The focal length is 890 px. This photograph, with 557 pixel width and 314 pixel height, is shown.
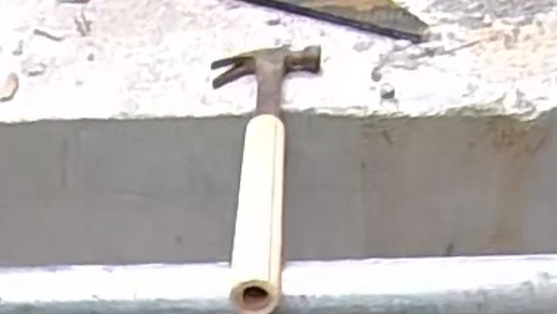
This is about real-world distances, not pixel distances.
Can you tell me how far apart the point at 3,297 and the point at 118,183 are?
27.8cm

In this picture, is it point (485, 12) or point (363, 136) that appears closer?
point (363, 136)

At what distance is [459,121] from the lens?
81.0cm

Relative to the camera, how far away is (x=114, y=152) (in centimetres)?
84.4

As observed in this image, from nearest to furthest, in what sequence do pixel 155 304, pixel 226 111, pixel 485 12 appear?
pixel 155 304 < pixel 226 111 < pixel 485 12

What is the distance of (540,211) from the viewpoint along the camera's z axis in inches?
34.76

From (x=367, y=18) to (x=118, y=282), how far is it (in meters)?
0.423

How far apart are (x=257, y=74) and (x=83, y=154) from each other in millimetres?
186

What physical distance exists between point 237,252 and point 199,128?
0.847ft

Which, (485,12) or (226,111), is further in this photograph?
(485,12)

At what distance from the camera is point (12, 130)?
832 millimetres

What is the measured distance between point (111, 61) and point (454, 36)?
0.341 meters

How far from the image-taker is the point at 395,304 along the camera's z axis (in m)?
0.590

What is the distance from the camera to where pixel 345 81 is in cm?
83.8

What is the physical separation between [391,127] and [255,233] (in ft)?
0.845

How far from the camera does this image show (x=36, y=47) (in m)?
0.900

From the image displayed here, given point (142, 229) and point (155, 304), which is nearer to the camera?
point (155, 304)

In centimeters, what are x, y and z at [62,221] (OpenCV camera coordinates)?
(-21.7, 6.5, 88.3)

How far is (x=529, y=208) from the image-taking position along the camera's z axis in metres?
0.880

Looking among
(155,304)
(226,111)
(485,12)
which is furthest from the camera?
(485,12)

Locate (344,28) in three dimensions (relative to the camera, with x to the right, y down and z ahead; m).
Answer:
(0.066, -0.128, 0.894)

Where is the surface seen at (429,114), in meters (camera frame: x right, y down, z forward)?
(0.136, -0.038, 0.805)

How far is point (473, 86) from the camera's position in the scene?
82.1 centimetres
